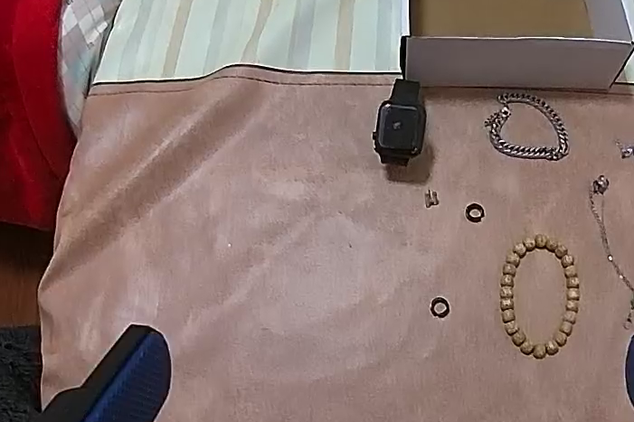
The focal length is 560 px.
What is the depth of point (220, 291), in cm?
38.6
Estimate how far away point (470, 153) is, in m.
0.431
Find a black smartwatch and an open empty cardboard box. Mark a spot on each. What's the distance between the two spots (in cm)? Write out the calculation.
Black smartwatch: pixel (402, 126), depth ~ 38.9 cm
Open empty cardboard box: pixel (608, 17), depth ~ 43.9 cm
Difference across the image ~ 20.3 cm
Depth difference = 43.9 - 38.9 = 5.0 cm
Straight-line distance = sqrt(difference across the image**2 + depth difference**2) = sqrt(20.3**2 + 5.0**2) = 20.9 cm
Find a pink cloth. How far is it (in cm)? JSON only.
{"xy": [246, 277], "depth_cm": 39.0}
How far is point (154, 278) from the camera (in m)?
0.388
